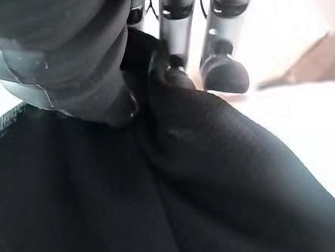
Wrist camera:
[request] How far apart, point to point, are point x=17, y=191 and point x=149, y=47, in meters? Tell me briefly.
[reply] Between point x=17, y=191 and point x=149, y=47, the distance is 0.083 meters.
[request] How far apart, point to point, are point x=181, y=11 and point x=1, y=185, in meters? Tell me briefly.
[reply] Between point x=181, y=11 and point x=1, y=185, the distance is 0.104 meters.
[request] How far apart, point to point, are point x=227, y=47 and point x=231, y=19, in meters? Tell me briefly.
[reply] Between point x=227, y=47 and point x=231, y=19, the distance is 0.017 meters.
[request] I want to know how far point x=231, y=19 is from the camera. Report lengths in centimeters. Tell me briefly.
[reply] The estimated depth of point x=231, y=19 from the camera is 12.0 centimeters.
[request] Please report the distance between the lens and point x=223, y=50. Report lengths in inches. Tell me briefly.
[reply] Point x=223, y=50 lies at roughly 5.3 inches from the camera.
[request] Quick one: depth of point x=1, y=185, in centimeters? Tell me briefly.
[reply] The range from the camera to point x=1, y=185 is 5.9 centimeters.
